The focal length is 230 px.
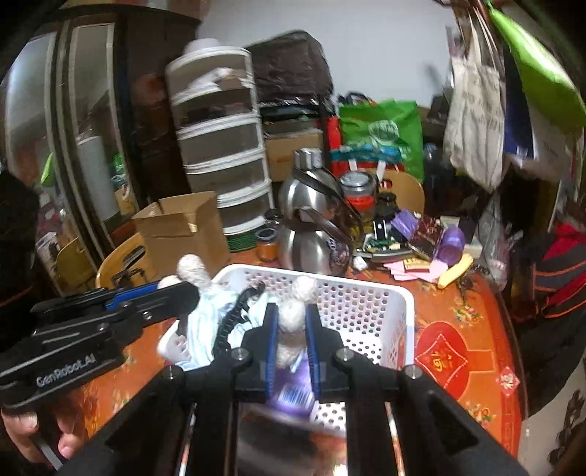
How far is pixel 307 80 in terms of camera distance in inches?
28.47

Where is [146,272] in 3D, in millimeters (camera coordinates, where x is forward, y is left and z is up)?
(628, 474, -73)

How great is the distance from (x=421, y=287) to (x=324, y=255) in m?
0.237

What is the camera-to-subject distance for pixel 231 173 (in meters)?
0.531

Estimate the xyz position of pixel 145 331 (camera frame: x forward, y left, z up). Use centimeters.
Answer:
(41.0, 33.1, -18.4)

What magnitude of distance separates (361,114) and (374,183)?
0.512m

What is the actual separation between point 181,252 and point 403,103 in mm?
975

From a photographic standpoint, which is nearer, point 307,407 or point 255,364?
point 255,364

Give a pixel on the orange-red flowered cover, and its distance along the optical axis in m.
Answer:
[458, 351], 0.282 m

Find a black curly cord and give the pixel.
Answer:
(234, 315)

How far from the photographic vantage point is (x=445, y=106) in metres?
0.760

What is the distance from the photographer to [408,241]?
0.486 m

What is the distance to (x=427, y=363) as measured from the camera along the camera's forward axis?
0.930 feet

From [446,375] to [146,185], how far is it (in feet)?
3.898

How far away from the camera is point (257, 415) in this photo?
26.1 centimetres

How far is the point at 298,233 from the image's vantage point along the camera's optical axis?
415mm

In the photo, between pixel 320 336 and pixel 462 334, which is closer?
pixel 320 336

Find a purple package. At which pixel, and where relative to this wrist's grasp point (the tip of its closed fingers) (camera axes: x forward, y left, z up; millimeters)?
[293,391], offset (91, -2, -124)

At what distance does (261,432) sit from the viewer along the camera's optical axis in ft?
0.773

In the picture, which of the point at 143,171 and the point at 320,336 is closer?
the point at 320,336
